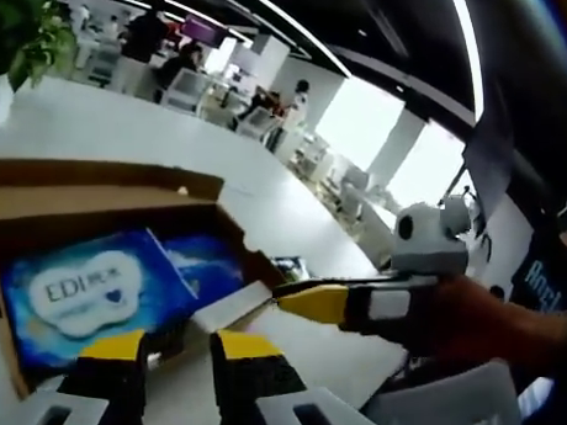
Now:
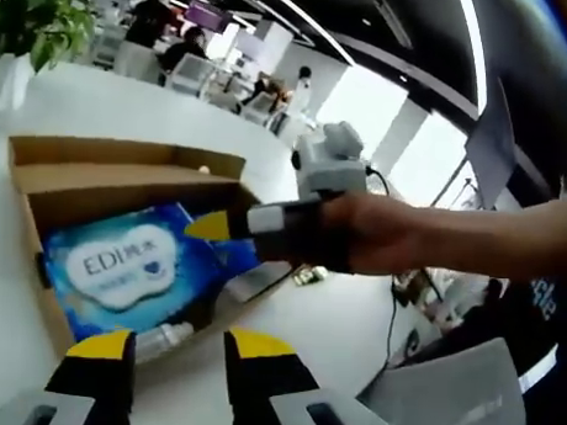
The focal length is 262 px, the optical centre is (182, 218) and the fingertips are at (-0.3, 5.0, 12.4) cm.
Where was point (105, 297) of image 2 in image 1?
[65, 325]
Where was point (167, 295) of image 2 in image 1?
[129, 324]
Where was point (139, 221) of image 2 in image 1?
[106, 247]
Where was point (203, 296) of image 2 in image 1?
[168, 326]
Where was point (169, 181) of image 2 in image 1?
[140, 205]
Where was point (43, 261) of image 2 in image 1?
[0, 289]
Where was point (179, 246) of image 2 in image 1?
[145, 274]
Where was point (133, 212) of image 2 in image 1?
[100, 238]
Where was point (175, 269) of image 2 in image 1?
[139, 298]
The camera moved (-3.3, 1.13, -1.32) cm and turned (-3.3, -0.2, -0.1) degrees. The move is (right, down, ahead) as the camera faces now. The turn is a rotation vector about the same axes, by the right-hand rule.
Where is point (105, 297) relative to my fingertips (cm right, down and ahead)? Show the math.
In image 1: (65, 325)
Lens distortion: too large to triangulate
Depth by eye: about 21.1 cm
Right of the camera: about -6.7 cm
Down from the camera: about 6.8 cm
From the fingertips = (right, down, depth) - fingertips = (-6.7, 6.8, 21.1) - (-0.3, 5.0, 12.4) = (-6.4, 1.8, 8.7) cm
Would the fingertips close on that exact spot? no
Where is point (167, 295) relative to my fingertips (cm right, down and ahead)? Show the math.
In image 1: (129, 324)
Lens distortion: too large to triangulate
Depth by eye: about 23.5 cm
Right of the camera: about -1.4 cm
Down from the camera: about 7.1 cm
From the fingertips = (right, down, depth) - fingertips = (-1.4, 7.1, 23.5) - (-0.3, 5.0, 12.4) = (-1.1, 2.1, 11.1) cm
Would the fingertips close on that exact spot? no
